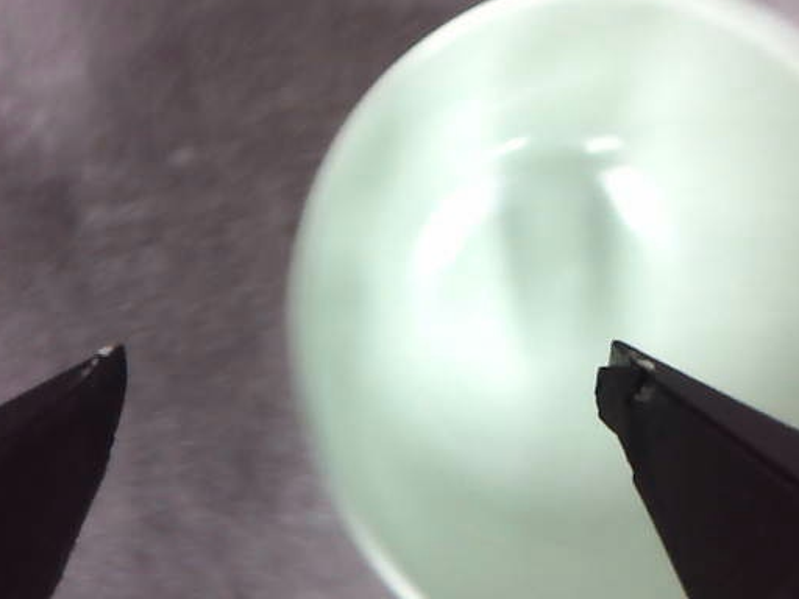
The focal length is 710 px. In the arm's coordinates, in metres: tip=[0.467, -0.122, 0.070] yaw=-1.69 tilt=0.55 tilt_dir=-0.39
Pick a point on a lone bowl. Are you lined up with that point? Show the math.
Lone bowl: at (590, 289)
Where the gripper would land: (340, 363)
Offset right in the picture: about 0.076 m
Offset up in the picture: about 0.019 m
Picture right, in the arm's axes = (cos(yaw), sin(yaw)) = (cos(-1.69), sin(-1.69)) = (-0.119, -0.993)
Picture up, in the arm's axes = (-sin(yaw), cos(yaw)) = (0.993, -0.119)
Move = offset right * picture right + offset up * picture up = 0.076 * (-0.119, -0.993) + 0.019 * (0.993, -0.119) = (0.010, -0.078) m
Goal = tip + move = (0.467, -0.122) + (0.010, -0.078) = (0.477, -0.200) m
Distance to move = sqrt(0.010^2 + (-0.078)^2) = 0.079 m
Lined up (within 0.02 m)? 0.079 >= 0.02, so no
